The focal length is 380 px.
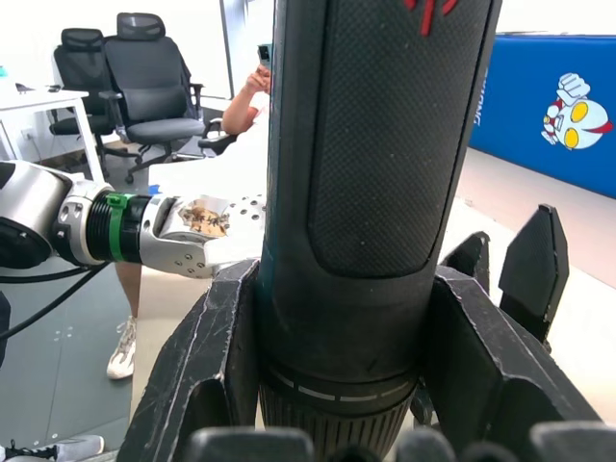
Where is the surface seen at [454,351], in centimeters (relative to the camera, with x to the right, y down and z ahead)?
(2.6, 2.2, 6.8)

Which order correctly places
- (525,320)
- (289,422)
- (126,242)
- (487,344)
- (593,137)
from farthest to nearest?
1. (593,137)
2. (126,242)
3. (525,320)
4. (289,422)
5. (487,344)

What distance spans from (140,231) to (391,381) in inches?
9.52

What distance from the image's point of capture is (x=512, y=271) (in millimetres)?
175

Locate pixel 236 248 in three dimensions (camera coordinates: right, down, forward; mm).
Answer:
(-47, 13, 248)

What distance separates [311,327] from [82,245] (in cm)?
26.3

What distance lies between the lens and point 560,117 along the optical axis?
515 millimetres

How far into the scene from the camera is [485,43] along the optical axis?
0.06 m

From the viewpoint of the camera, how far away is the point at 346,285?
0.07 m

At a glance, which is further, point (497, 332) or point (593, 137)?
point (593, 137)

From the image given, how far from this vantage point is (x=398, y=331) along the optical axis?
0.07 m

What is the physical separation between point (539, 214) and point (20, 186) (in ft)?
1.05

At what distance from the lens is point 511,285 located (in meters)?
0.18

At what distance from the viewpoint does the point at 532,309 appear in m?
0.17

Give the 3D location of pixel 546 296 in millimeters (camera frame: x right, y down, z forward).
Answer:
(102, 29, 160)

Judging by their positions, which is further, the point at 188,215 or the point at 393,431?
the point at 188,215

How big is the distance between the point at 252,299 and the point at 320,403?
0.03 m

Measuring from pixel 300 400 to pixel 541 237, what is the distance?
0.13 m

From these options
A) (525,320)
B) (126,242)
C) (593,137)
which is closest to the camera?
(525,320)

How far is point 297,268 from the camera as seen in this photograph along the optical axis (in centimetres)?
6.5

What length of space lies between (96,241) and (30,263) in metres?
0.05

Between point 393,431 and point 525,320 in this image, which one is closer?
point 393,431

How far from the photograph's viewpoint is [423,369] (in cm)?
8.2
